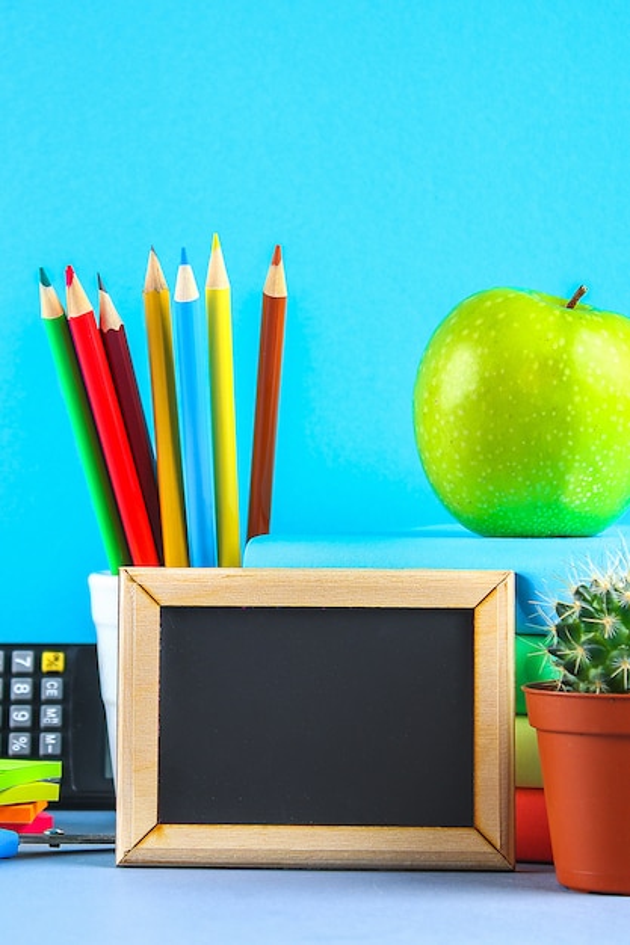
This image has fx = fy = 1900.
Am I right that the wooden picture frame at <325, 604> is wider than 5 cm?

yes

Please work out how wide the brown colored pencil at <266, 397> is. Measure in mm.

7 mm

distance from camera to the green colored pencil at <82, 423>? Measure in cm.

59.7 cm

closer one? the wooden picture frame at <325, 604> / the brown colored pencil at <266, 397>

the wooden picture frame

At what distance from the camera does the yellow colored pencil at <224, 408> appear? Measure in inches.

23.6 in

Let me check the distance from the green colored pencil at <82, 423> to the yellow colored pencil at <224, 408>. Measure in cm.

4.5 cm

